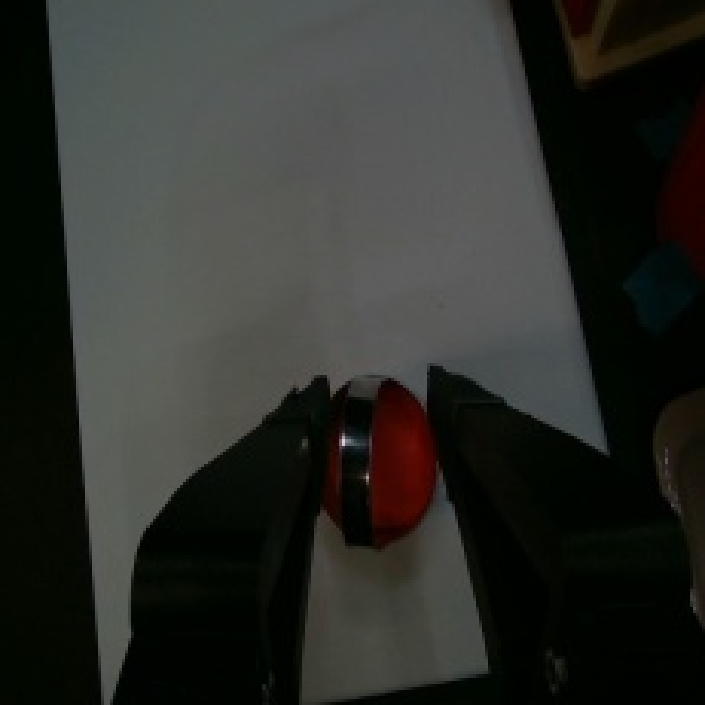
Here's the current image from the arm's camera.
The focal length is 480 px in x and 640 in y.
<question>depth from camera for the spot at pixel x=520, y=471</question>
<answer>85 mm.</answer>
<question>Find the depth of the spot at pixel x=611, y=410.</question>
<answer>207 mm.</answer>
<question>What's the z-distance of the spot at pixel x=535, y=236 from the camera?</question>
<answer>221 mm.</answer>
<question>Guess how far the white board at x=270, y=163 is from the lens.</question>
<answer>254 mm.</answer>
<question>What depth would a depth sensor at the camera report for the spot at pixel x=4, y=434?</question>
<answer>272 mm.</answer>
<question>What depth would a depth sensor at the camera report for the spot at pixel x=138, y=364?</question>
<answer>259 mm.</answer>
<question>How far does the camera sit from the spot at pixel x=141, y=303?</question>
<answer>262 mm.</answer>
<question>Estimate depth: the spot at pixel x=379, y=83.</question>
<answer>246 mm.</answer>
